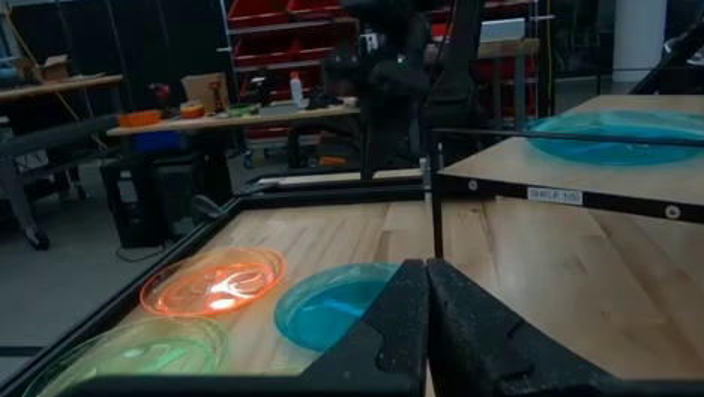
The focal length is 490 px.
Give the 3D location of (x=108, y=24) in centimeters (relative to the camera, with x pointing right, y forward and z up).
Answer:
(-220.1, 457.7, 157.8)

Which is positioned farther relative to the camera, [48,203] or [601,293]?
[48,203]

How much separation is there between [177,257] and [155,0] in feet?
14.668

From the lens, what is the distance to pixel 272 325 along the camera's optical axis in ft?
1.549

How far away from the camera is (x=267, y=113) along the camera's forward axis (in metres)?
3.021

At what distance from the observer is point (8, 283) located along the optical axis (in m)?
2.857

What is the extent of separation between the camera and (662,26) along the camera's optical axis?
357.9cm

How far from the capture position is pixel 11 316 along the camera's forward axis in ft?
8.064

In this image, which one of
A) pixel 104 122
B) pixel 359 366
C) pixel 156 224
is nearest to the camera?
pixel 359 366

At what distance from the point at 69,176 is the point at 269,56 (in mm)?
1970

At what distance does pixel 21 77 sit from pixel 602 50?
4.446 meters

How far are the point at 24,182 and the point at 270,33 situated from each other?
78.59 inches

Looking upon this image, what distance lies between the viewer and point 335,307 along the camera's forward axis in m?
0.480

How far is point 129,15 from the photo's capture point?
177.89 inches

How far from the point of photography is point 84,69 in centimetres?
461.4

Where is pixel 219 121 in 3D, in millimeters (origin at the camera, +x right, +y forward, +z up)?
(-795, 3022, 469)

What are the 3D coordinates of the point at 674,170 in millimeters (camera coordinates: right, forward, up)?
(209, 299, 18)

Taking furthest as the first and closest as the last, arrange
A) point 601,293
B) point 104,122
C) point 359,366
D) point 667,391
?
point 104,122 → point 601,293 → point 359,366 → point 667,391

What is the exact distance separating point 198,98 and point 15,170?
1.270m

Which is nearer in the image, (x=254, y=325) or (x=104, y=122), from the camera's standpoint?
(x=254, y=325)

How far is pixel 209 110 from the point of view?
338.3 cm

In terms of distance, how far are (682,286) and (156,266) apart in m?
0.573

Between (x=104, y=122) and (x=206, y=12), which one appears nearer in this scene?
(x=104, y=122)
